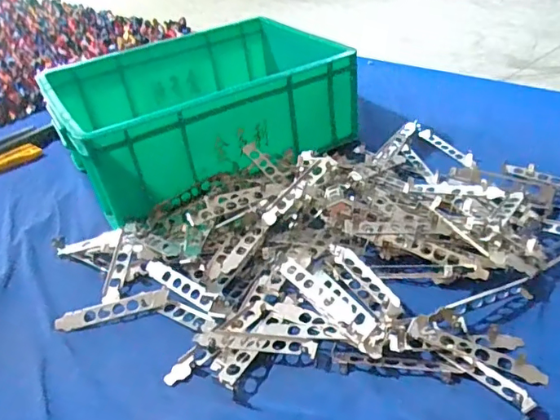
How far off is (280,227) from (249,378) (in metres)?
0.20

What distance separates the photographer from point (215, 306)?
52.5cm

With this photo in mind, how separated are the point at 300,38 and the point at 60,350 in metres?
0.59

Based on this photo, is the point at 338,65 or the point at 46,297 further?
the point at 338,65

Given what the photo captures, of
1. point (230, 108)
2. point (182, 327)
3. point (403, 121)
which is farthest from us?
point (403, 121)

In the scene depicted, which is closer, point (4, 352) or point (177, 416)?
point (177, 416)

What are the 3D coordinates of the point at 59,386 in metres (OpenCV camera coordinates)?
(-0.208, 0.167, 0.495)

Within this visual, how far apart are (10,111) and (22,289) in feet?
1.99

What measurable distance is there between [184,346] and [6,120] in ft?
2.63

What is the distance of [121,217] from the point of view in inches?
26.88

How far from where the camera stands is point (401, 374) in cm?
43.5

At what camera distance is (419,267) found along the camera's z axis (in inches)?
21.49

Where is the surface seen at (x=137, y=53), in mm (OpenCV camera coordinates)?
(-230, -254, 840)

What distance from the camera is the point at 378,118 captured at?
2.762 feet

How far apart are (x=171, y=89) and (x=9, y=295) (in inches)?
18.16

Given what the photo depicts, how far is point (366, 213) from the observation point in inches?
23.29

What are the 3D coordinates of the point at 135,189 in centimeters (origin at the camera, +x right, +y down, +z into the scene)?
(-18.2, -2.6, 65.8)

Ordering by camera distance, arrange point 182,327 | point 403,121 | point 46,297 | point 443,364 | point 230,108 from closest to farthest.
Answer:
point 443,364, point 182,327, point 46,297, point 230,108, point 403,121

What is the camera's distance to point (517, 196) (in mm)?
578

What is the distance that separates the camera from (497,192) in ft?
1.87

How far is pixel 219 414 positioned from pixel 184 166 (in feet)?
1.13

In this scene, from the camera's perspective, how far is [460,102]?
878 millimetres

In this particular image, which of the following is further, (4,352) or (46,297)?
(46,297)
